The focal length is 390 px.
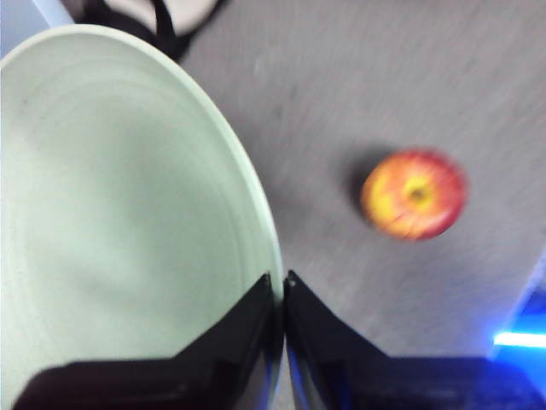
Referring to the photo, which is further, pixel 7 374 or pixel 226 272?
pixel 7 374

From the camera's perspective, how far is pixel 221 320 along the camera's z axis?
0.312 feet

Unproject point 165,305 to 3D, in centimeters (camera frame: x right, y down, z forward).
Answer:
(-5.2, 4.5, 17.5)

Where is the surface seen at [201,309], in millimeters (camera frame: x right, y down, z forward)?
(-33, 44, 164)

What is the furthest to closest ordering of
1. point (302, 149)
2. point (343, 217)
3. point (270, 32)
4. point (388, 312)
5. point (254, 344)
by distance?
point (270, 32) → point (302, 149) → point (343, 217) → point (388, 312) → point (254, 344)

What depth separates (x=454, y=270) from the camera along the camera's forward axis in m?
0.323

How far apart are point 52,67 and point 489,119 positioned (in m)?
0.341

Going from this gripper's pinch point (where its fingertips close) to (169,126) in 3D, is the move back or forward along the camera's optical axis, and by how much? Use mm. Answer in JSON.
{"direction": "forward", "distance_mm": 18}

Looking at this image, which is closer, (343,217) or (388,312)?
(388,312)

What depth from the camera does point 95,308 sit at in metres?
0.189

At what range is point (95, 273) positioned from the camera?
0.189 metres

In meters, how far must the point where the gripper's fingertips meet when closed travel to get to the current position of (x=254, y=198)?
0.035

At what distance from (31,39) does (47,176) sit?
2.50 inches

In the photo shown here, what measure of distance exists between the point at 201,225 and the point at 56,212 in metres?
0.083

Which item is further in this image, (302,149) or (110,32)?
(302,149)

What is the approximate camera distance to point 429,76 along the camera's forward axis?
366 mm

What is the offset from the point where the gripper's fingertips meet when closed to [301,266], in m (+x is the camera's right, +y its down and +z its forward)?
(0.019, 0.026, 0.201)

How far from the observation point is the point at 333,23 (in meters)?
0.393

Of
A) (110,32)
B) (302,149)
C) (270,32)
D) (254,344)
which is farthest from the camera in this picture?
(270,32)

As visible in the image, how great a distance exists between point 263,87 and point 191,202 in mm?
256

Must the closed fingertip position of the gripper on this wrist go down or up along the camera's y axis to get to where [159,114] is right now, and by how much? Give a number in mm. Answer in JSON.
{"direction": "up", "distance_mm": 62}

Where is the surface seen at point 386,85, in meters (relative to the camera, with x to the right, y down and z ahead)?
(0.101, -0.114, 0.369)

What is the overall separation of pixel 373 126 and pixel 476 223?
12.3cm

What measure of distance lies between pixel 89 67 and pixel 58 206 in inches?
2.86

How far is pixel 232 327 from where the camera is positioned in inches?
3.59

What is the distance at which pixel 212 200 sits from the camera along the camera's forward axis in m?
0.151

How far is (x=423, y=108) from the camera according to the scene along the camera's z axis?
35.9cm
